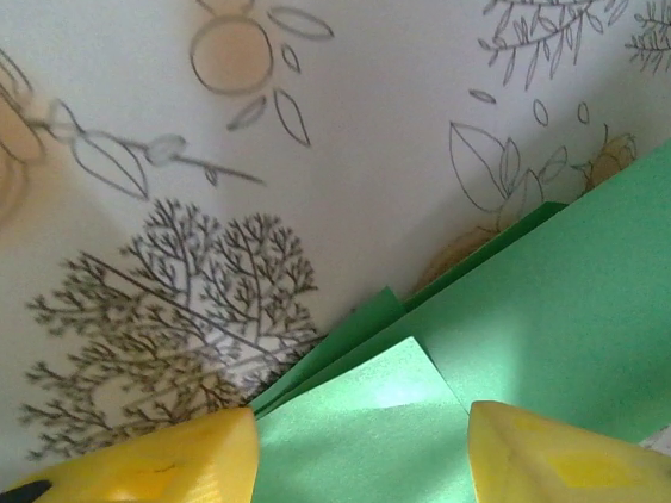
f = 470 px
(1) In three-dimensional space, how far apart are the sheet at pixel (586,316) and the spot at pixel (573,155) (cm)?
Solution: around 4.1 centimeters
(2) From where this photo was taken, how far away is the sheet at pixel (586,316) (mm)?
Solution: around 109 millimeters
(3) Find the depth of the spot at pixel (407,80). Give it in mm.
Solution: around 87 millimeters
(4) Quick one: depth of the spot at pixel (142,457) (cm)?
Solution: around 7.3 centimeters
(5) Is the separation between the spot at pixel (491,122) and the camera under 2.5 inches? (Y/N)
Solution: N
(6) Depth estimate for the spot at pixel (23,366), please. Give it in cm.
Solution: around 7.1 centimeters
